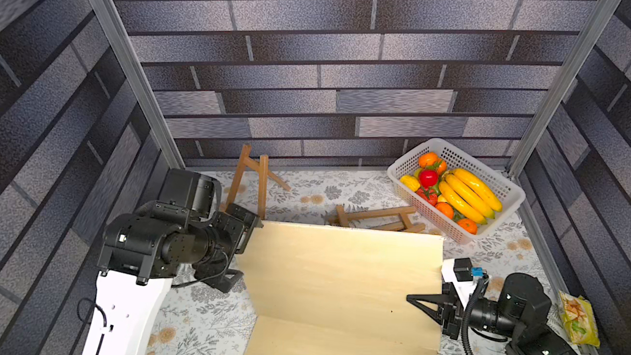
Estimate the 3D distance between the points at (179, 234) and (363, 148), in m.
0.883
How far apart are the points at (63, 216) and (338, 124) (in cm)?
76.8
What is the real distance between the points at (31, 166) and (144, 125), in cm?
45.3
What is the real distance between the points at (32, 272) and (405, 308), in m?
0.707
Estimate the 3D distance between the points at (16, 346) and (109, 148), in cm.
47.3
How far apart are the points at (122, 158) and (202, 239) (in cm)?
60.8
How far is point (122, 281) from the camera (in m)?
0.384
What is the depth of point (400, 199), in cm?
115.3
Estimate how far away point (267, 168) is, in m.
0.934
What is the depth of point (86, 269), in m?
0.801
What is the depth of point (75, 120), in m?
0.763
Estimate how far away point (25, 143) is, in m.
0.635
